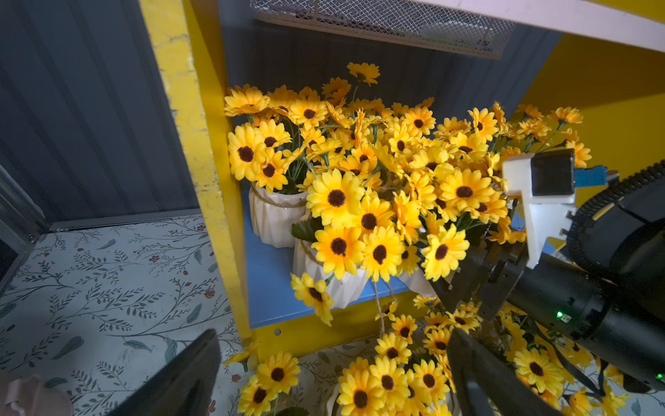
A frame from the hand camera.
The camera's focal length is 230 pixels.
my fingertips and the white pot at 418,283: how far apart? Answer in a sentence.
The straight-line distance between the gripper tips and the white pot at 418,283 is 21.4 centimeters.
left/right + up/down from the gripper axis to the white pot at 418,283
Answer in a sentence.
The sideways and vertical offset from the gripper's axis to the white pot at 418,283 is 10.3 centimeters to the right and 11.4 centimeters down.
